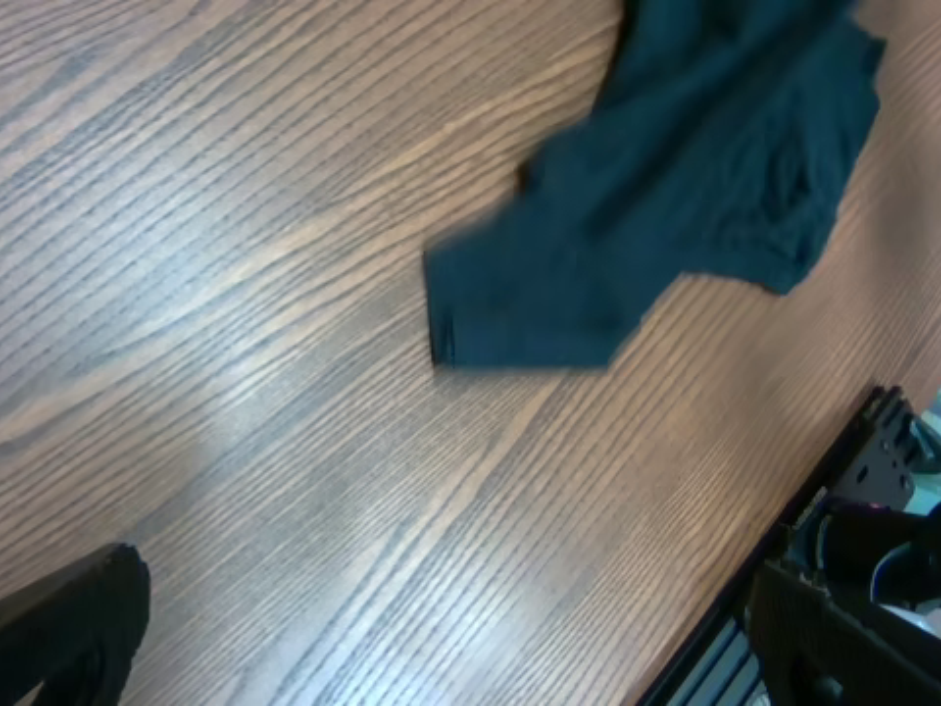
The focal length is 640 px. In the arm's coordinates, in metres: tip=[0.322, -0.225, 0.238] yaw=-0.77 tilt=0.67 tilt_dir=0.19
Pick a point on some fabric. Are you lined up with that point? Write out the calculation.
Fabric: at (689, 185)
Spot straight below the gripper: (243, 453)
Error right in the image ≈ 0.294 m
Error up in the image ≈ 0.184 m
Image right, in the arm's axes = (cos(yaw), sin(yaw)) = (cos(-0.77), sin(-0.77)) = (0.718, -0.696)
Image up, in the arm's axes = (-sin(yaw), cos(yaw)) = (0.696, 0.718)
Move = error right * image right + error up * image up = 0.294 * (0.718, -0.696) + 0.184 * (0.696, 0.718) = (0.339, -0.073) m
Goal = tip + move = (0.322, -0.225) + (0.339, -0.073) = (0.661, -0.298) m
Length of the move = sqrt(0.339^2 + (-0.073)^2) = 0.347 m
Lined up (within 0.02 m)? 0.347 >= 0.02, so no
